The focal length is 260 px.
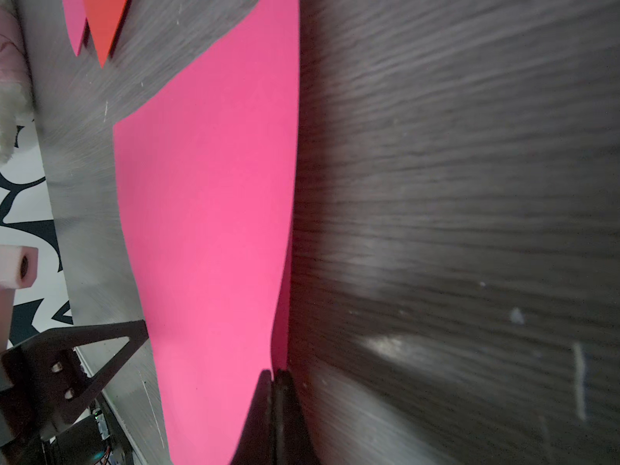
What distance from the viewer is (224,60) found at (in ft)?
0.34

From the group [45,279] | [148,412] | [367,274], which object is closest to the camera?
[367,274]

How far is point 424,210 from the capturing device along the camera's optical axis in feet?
0.25

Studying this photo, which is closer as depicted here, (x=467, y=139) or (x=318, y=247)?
(x=467, y=139)

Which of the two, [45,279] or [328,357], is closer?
[328,357]

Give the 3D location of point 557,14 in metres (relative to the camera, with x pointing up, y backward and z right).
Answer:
(0.040, -0.057, 0.048)

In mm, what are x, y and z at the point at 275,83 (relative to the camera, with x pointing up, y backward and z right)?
(49, -90, -12)

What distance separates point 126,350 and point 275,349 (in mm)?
167

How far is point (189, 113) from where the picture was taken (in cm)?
12.5

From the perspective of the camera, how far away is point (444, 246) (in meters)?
0.08

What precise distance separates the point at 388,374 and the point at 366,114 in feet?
0.26

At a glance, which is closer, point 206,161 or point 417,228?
point 417,228

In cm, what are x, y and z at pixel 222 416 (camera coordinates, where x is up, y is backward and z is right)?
(-10.1, -14.7, -5.2)

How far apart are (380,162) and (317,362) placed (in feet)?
0.26

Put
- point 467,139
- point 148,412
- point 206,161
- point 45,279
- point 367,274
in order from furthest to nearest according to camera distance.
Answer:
point 45,279 > point 148,412 > point 206,161 > point 367,274 > point 467,139

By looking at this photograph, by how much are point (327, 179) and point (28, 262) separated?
242mm

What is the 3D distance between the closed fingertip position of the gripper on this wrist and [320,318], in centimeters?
2.6

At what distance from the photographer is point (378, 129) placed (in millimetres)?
80

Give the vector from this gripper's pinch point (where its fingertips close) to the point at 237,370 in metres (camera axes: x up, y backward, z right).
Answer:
(-0.015, -0.037, -0.028)

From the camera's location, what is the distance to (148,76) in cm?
15.1

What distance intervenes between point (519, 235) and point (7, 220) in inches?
31.00

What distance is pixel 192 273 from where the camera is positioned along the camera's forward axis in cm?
14.2

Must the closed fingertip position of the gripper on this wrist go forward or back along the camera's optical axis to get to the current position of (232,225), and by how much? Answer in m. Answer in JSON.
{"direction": "forward", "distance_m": 0.020}

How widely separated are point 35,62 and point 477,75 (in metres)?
0.59

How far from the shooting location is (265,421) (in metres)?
0.07

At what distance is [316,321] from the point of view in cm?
10.7

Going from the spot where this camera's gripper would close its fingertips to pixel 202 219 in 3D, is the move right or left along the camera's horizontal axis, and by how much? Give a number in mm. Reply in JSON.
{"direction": "left", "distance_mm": 45}
